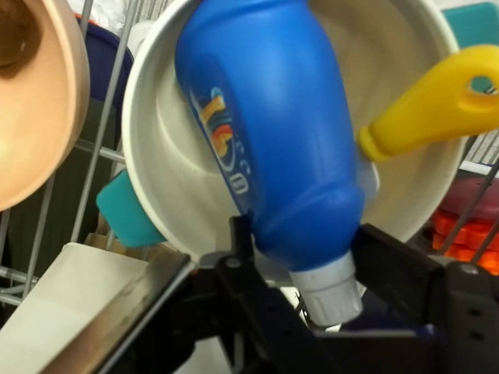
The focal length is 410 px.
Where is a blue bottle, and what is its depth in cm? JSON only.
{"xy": [258, 75], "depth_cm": 13.4}
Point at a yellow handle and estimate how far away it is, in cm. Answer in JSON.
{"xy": [441, 112], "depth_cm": 13.0}
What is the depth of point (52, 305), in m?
0.19
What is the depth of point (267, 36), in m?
0.13
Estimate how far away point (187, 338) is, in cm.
11.8
